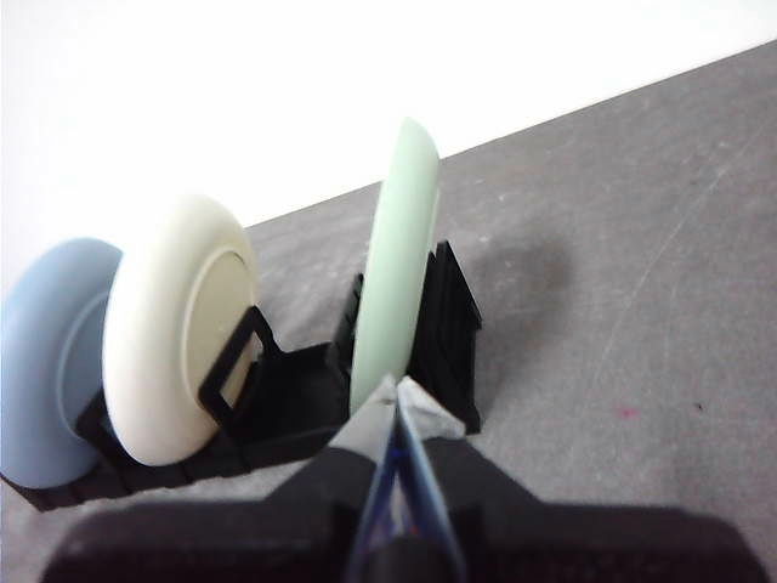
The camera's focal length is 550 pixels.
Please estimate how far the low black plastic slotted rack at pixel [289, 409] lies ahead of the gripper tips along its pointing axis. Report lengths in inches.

10.3

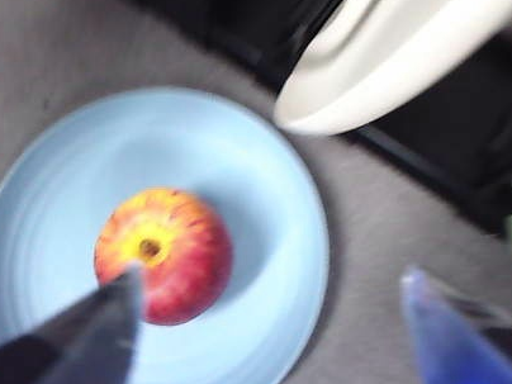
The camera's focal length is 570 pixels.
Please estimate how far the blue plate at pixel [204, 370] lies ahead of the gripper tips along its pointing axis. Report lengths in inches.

5.7

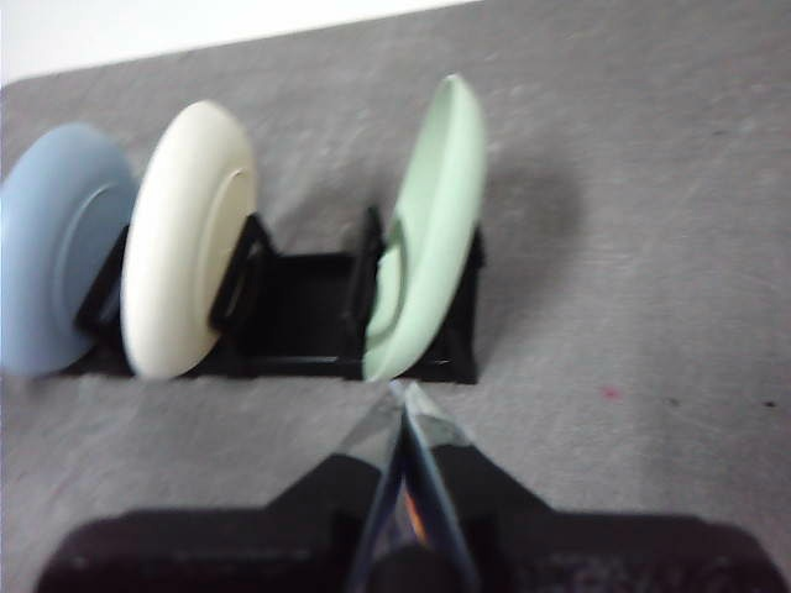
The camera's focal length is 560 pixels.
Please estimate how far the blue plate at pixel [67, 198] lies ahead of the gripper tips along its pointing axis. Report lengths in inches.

9.8

